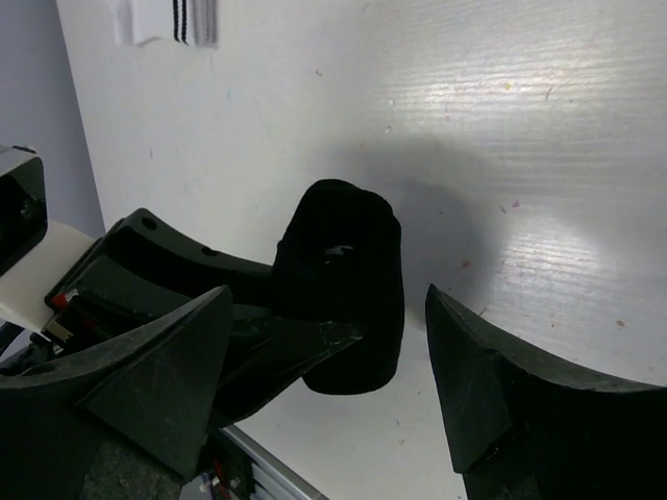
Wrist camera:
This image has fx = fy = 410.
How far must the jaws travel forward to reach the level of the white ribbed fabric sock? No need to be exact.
11 inches.

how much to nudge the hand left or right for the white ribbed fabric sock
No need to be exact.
Left 5 inches.

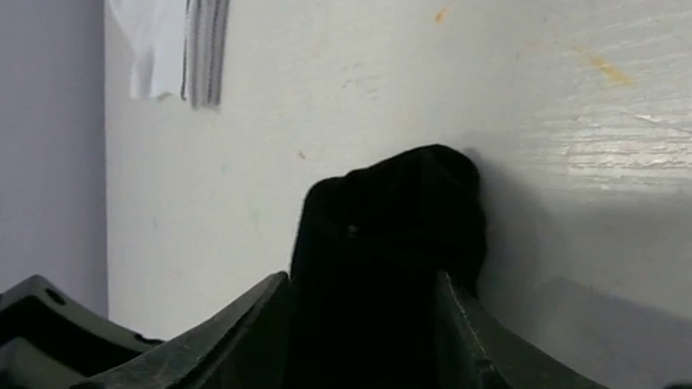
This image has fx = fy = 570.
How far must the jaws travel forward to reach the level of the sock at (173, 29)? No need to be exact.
11 inches.

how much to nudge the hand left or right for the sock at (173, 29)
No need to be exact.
Left 6 inches.

